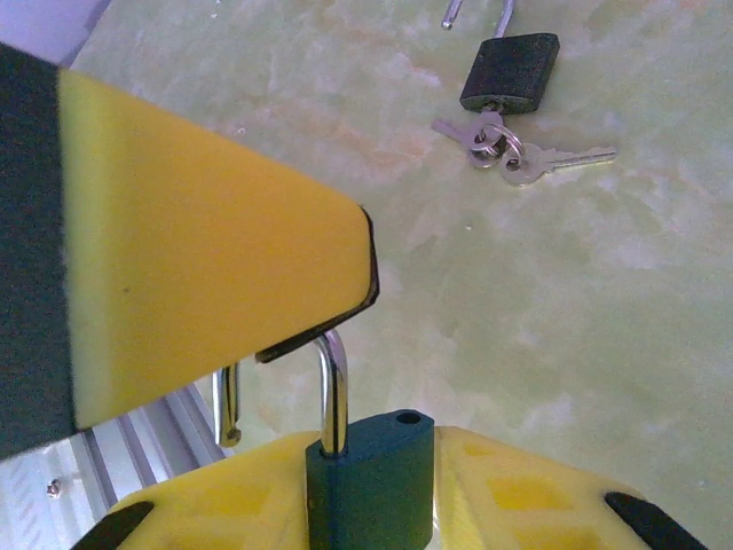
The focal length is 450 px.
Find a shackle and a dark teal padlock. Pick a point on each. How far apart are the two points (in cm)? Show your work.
Shackle: pixel (332, 384), depth: about 7.5 cm
Dark teal padlock: pixel (370, 488), depth: about 7.6 cm
Offset across the image: about 1.9 cm
Depth offset = 7.6 - 7.5 = 0.1 cm
Total distance = sqrt(offset across the image^2 + depth offset^2) = sqrt(1.9^2 + 0.1^2) = 1.9 cm
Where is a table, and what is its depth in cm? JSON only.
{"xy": [597, 320], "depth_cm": 14.5}
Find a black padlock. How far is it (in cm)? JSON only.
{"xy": [511, 72], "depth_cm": 17.0}
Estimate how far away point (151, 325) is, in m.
0.05
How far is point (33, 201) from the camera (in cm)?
4.2
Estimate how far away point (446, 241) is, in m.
0.18
